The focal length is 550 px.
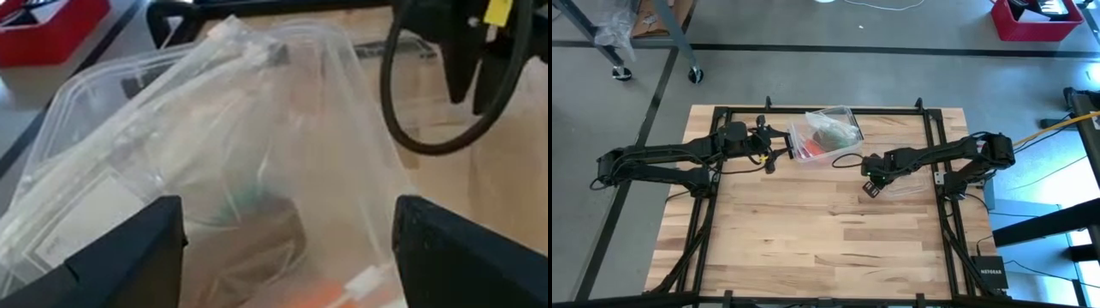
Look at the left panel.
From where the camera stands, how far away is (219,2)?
2.373 ft

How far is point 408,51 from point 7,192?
1.598 metres

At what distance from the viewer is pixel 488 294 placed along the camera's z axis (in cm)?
7.3

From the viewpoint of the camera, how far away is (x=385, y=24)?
0.637 metres

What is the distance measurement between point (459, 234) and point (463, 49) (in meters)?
0.342

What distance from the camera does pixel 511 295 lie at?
68 millimetres

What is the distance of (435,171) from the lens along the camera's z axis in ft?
1.450

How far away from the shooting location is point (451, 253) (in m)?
0.081

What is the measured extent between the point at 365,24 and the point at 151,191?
45.1cm

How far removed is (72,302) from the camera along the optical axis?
0.204ft

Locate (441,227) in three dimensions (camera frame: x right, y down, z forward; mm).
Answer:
(25, 11, 86)

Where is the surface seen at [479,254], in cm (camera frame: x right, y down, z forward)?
(2.8, 1.4, 7.7)

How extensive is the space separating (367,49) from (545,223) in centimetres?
27.9

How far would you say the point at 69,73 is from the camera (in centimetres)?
235.1

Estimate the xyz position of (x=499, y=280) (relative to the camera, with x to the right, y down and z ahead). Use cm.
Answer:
(2.8, 1.6, 7.1)

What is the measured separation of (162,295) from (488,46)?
36.8cm

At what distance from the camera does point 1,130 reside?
2.096m
